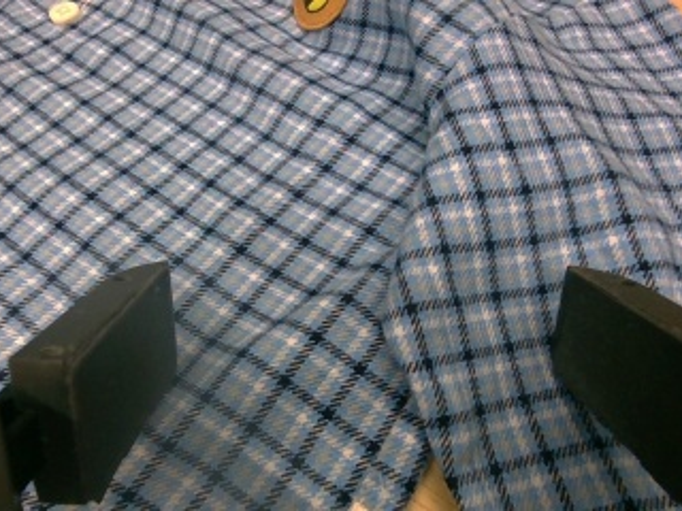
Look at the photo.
camera to the spot at 646,252 distance pls
[A] 17.0 cm
[B] 10.0 cm
[C] 3.4 cm
[D] 5.9 cm
B
Please tell me the depth of the spot at 290,52 as seen from the camera.
[A] 6.0 cm
[B] 3.8 cm
[C] 9.5 cm
[D] 14.9 cm
D
the depth at the spot at 86,235?
[A] 20.0 cm
[B] 11.3 cm
[C] 35.5 cm
[D] 63.0 cm
B
How far does the spot at 452,473 lie from the point of view of this shot?
[A] 6.1 cm
[B] 8.5 cm
[C] 12.0 cm
[D] 4.3 cm
B
Distance of the spot at 188,475 from the lens?
[A] 8.7 cm
[B] 5.7 cm
A
Say the depth of the spot at 578,96.
[A] 2.5 cm
[B] 5.5 cm
[C] 12.0 cm
[D] 26.4 cm
C
